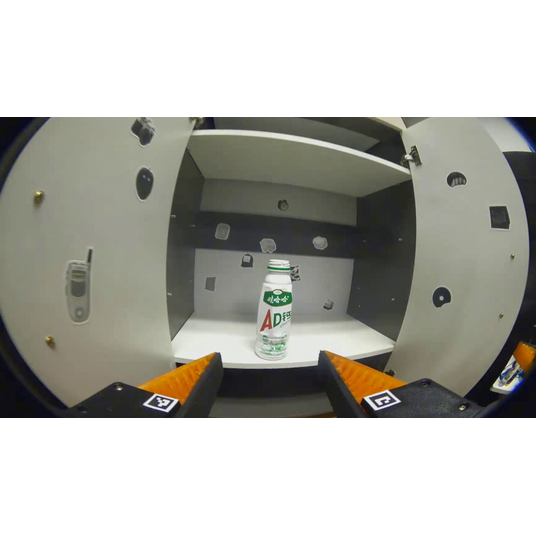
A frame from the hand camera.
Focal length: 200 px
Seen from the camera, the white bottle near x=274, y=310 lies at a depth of 30.2 cm.
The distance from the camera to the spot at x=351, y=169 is 36.7 cm.
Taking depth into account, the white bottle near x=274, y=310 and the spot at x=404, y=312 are 28.6 cm apart.
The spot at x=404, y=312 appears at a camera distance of 34.0 cm.
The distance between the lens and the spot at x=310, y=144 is 28.8 cm.
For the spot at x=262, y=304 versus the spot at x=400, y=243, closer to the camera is the spot at x=262, y=304.
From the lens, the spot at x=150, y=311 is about 21.0 cm away.
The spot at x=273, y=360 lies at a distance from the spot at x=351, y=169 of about 47.8 cm.
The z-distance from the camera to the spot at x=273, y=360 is 31.2 cm.
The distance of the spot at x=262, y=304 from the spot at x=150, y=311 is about 17.2 cm.
